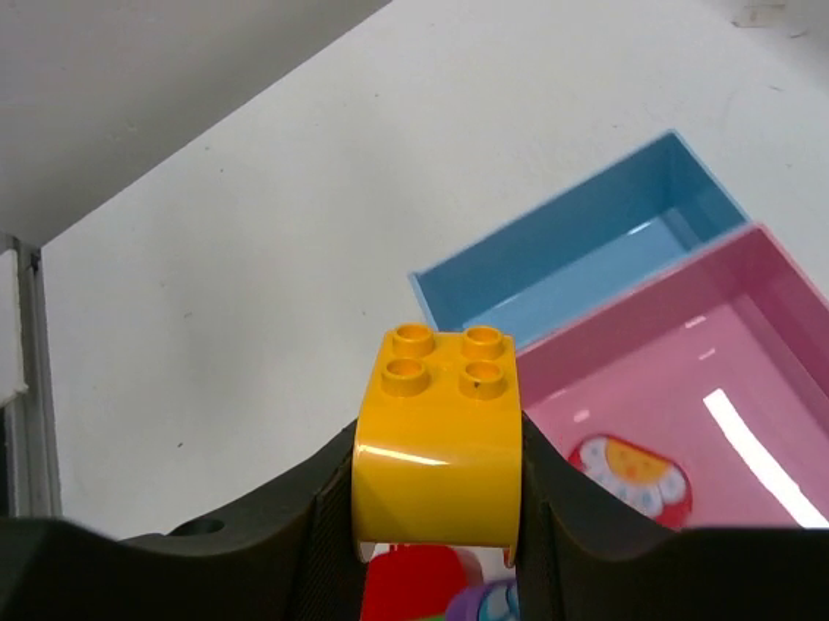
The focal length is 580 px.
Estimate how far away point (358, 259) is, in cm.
44.8
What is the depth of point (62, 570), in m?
0.036
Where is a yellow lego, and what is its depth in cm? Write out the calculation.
Location: (437, 445)
Edges: (354, 436), (521, 443)
Apparent span = √((521 − 354)² + (443 − 436)²) = 167 px
Physical span ≈ 3.2 cm
Depth = focal length × physical span ÷ apparent span = 580 × 3.2 ÷ 167 = 11.1 cm
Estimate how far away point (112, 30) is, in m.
0.524
